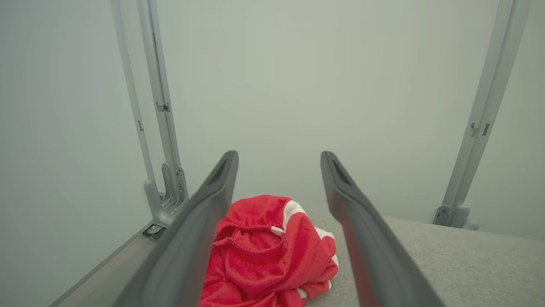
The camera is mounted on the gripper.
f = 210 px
The surface at (376,240) and the garment near (264,251): which is further from the camera? Reply in plain English. It would be the garment near (264,251).
From the camera, how far is the surface at (373,171)? Reply in plain English. Roughly 0.664 meters from the viewpoint.
Say how far the garment near (264,251) is from the surface at (376,240). Reply in plain English. The distance is about 0.195 meters.
What is the depth value of the surface at (492,207)? Reply in plain English. Maybe 0.605 meters.
The surface at (443,218) further away than the surface at (489,40)? True or false? True
